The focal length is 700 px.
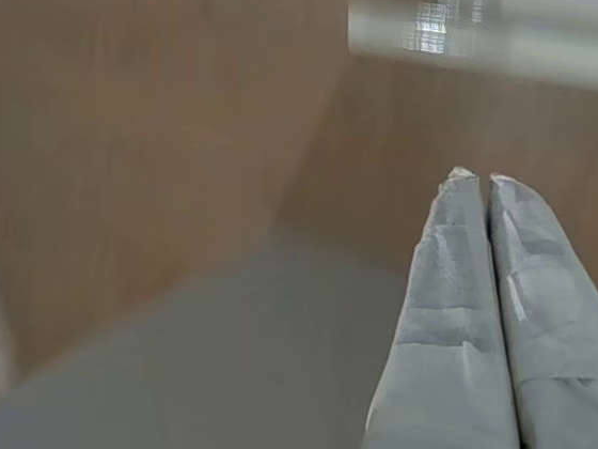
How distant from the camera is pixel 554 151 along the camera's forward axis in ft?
2.99

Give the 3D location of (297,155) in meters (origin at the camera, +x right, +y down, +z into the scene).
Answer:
(0.002, -0.113, 1.162)

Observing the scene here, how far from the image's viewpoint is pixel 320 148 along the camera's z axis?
113.0 cm

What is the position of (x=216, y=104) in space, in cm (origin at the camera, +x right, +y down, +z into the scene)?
(-13.4, -20.4, 122.8)

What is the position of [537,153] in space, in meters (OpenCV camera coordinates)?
(0.330, -0.099, 0.923)

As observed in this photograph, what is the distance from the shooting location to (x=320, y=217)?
117.0 cm

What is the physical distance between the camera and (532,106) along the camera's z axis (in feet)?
2.98

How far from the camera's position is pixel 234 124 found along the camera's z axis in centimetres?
121.9

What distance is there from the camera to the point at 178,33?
122.7 centimetres

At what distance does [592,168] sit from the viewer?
0.89 metres

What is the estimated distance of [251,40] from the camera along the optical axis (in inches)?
45.01

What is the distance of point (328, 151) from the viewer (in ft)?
3.69
